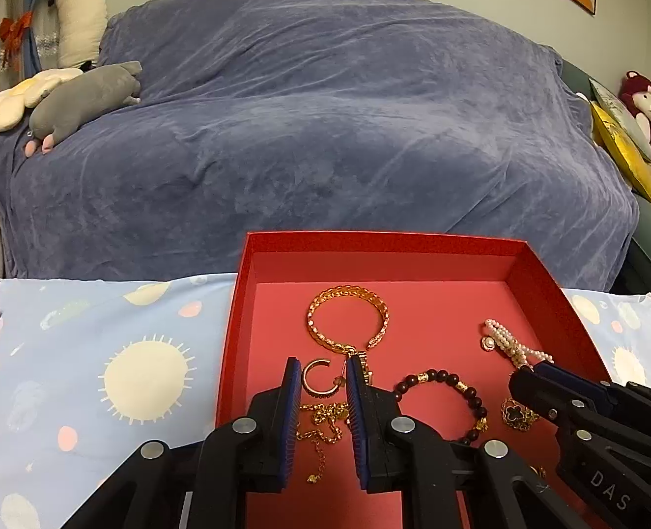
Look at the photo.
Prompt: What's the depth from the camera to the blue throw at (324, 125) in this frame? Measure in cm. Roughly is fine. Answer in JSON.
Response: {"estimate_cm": 59}

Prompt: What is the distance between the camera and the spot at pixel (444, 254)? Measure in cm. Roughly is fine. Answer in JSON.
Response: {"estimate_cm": 23}

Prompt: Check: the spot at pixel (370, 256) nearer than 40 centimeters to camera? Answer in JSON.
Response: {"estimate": true}

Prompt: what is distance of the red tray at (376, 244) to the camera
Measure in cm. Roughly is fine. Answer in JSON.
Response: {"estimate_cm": 22}

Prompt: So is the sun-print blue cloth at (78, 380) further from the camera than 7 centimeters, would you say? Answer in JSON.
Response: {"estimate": true}

